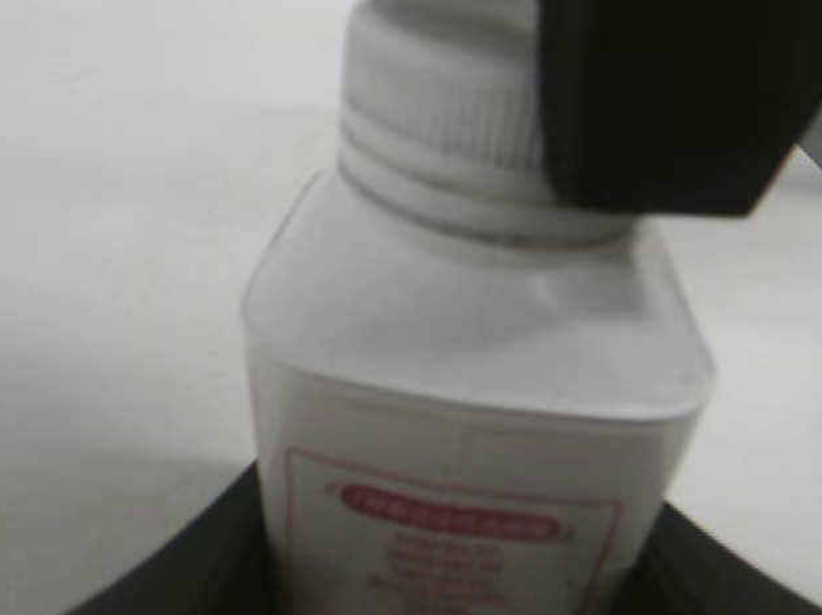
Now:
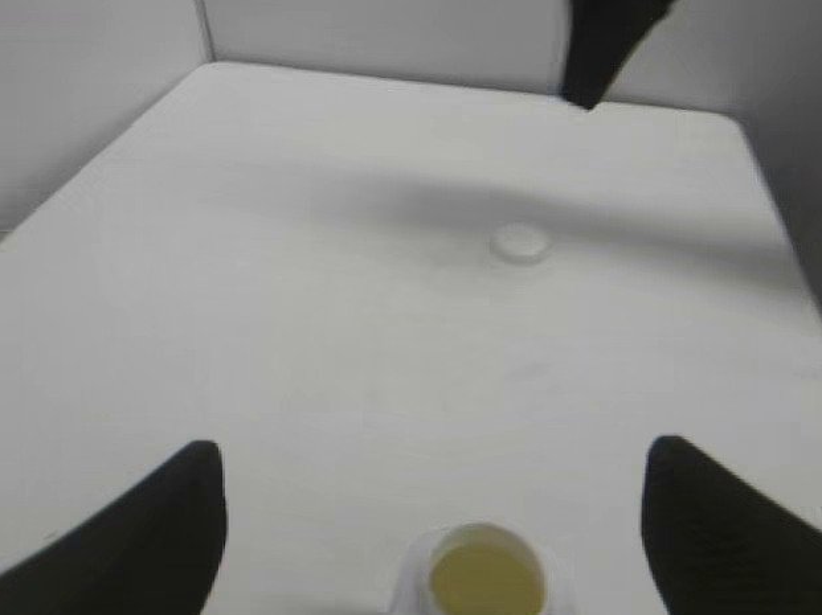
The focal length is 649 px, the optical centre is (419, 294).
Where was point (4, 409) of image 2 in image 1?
out of view
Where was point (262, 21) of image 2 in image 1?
out of view
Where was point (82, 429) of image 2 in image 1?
out of view
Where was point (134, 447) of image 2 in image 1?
out of view
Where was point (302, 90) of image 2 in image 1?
out of view
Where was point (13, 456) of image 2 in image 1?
out of view
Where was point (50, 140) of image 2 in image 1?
out of view
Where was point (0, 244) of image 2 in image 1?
out of view
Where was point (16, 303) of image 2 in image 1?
out of view
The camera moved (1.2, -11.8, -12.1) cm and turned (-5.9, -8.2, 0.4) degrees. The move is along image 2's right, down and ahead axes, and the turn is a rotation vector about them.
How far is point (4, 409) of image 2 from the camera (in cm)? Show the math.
In image 1: out of view, so can't triangulate
Depth by eye ~ 37.4 cm
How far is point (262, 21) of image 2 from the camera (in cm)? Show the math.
In image 1: out of view, so can't triangulate
Depth by eye ~ 73.1 cm
